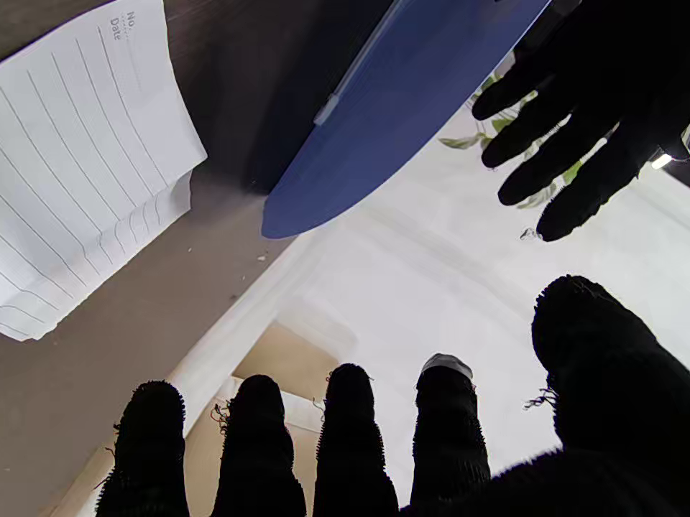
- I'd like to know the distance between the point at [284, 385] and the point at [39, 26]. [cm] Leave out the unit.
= 48.1
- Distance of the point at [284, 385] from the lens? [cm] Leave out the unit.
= 52.1
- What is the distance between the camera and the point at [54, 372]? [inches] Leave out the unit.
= 8.7
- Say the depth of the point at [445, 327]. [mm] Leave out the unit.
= 618
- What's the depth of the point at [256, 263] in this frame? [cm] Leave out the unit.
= 46.8
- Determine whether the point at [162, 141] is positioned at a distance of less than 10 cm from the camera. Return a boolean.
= False
